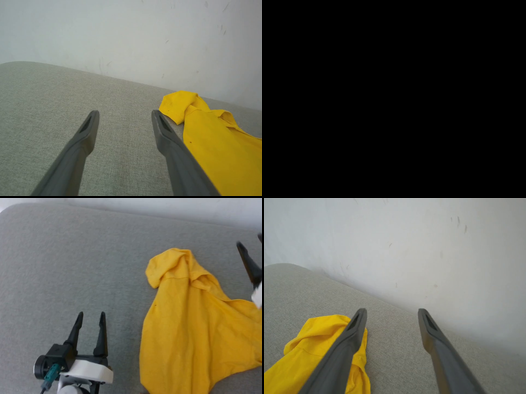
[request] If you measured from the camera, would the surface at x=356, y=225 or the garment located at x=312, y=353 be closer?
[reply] the garment located at x=312, y=353
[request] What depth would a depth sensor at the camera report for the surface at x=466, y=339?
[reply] ~30.4 cm
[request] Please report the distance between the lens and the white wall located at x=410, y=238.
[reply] ~33.2 cm
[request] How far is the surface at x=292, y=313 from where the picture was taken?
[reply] ~30.1 cm
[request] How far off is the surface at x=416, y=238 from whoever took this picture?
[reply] ~32.4 cm
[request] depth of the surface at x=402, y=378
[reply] ~21.7 cm
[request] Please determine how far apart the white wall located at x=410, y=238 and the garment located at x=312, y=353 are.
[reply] ~30.8 cm
